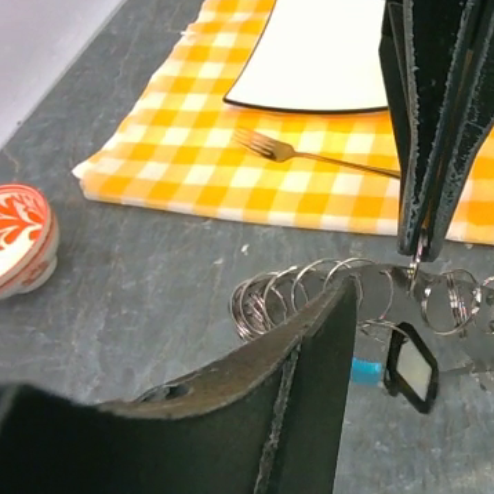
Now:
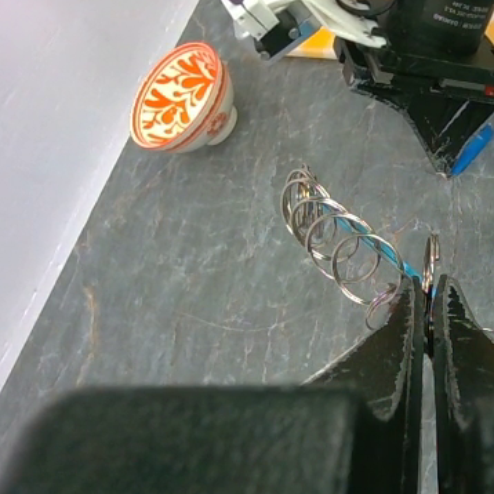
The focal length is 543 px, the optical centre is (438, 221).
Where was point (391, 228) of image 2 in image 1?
hidden
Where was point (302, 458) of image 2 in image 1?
on the gripper
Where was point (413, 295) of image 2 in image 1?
on the gripper
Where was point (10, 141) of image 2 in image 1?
out of view
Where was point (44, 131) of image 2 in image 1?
out of view
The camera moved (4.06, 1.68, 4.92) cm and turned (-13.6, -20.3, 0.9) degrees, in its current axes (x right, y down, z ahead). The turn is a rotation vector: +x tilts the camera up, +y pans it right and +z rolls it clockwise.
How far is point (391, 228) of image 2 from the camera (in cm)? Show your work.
Match in image 1: hidden, so can't triangulate
Depth by eye ≈ 41.3 cm
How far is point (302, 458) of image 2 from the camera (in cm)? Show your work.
Match in image 1: it moves with the camera, so can't triangulate
Depth by eye ≈ 3.1 cm
